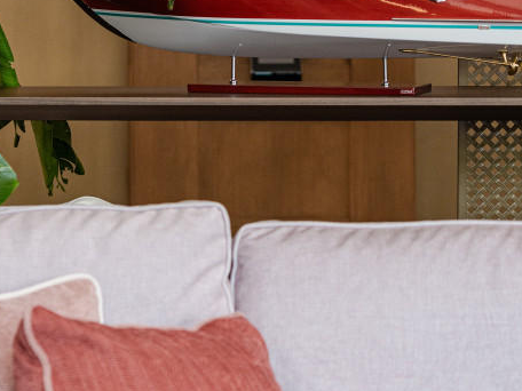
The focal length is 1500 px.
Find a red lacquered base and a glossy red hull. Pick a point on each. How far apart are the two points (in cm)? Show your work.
Red lacquered base: at (308, 88), depth ~ 264.0 cm
Glossy red hull: at (318, 7), depth ~ 279.9 cm
Difference in the image plane ~ 17.4 cm
Depth difference = 279.9 - 264.0 = 15.9 cm
Straight-line distance = sqrt(difference in the image plane**2 + depth difference**2) = sqrt(17.4**2 + 15.9**2) = 23.6 cm
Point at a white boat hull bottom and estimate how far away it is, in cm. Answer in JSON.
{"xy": [335, 36], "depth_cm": 281.3}
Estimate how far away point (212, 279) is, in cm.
176.9
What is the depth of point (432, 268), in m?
1.768
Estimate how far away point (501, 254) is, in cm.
177.3
